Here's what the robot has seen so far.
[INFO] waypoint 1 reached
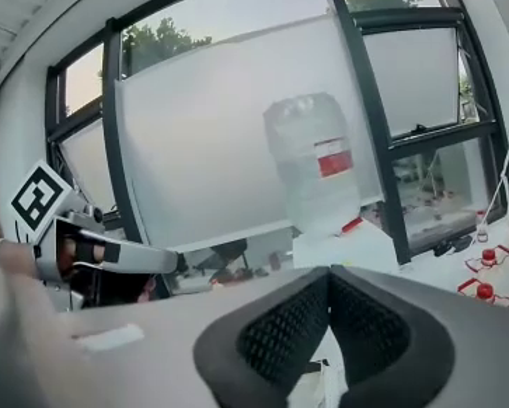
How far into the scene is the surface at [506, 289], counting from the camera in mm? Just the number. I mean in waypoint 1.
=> 432
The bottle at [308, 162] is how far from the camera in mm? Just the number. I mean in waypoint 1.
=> 557
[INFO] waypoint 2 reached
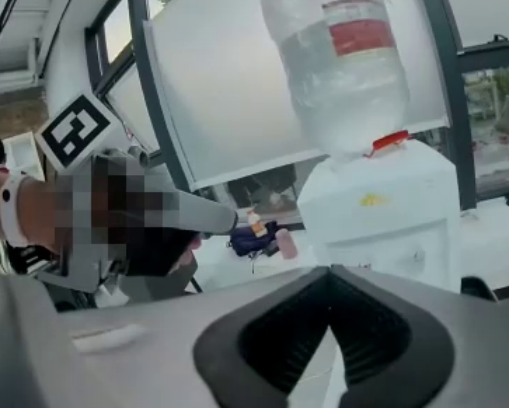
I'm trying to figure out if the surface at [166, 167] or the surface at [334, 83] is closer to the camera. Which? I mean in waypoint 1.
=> surface at [334, 83]
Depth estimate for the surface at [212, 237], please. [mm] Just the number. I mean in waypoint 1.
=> 1389
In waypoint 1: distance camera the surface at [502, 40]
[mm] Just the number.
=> 429
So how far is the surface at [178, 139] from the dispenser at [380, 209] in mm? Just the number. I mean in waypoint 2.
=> 1444
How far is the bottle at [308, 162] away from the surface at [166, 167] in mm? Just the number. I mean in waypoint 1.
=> 1106
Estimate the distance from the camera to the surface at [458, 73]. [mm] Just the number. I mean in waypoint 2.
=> 452
